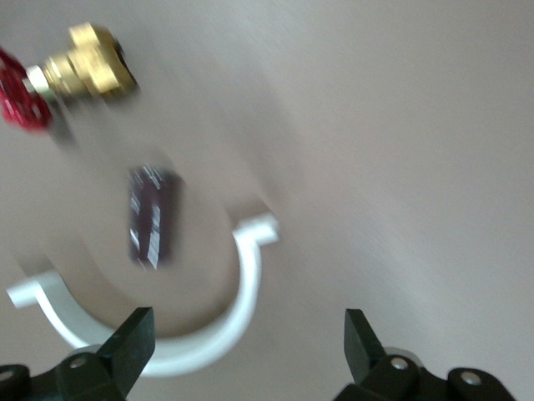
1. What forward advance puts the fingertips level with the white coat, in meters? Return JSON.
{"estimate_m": null}
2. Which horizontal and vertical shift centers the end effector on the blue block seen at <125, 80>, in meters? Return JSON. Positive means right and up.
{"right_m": null, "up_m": null}
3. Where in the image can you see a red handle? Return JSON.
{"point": [23, 97]}
